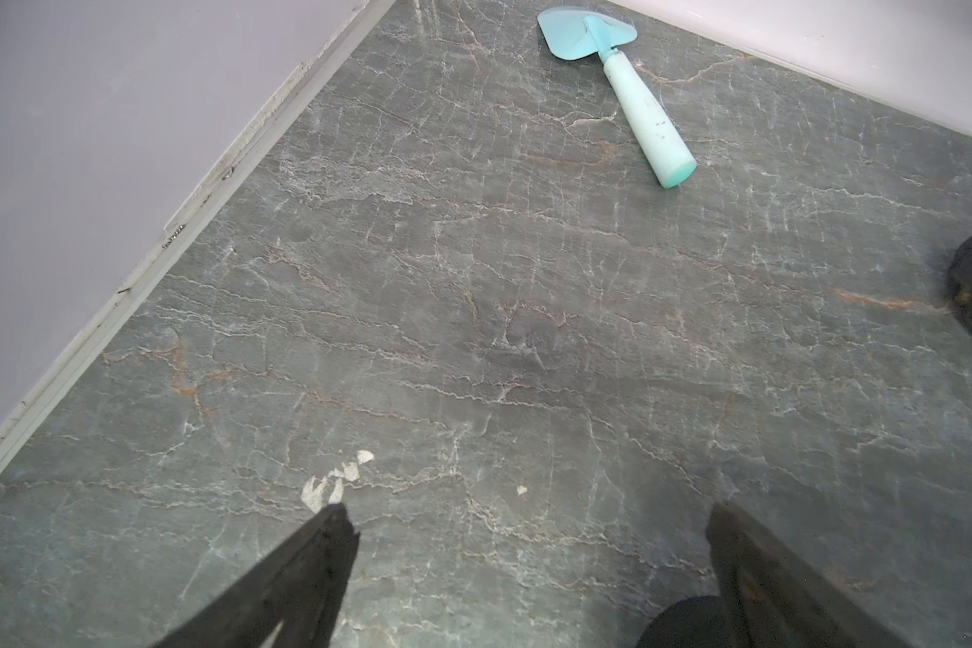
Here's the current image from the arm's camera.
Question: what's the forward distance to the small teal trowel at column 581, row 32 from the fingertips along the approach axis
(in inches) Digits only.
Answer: 11.3

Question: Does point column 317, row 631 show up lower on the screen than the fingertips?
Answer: yes

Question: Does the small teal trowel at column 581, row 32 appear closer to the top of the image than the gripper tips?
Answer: yes

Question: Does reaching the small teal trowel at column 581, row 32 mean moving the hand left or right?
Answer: right

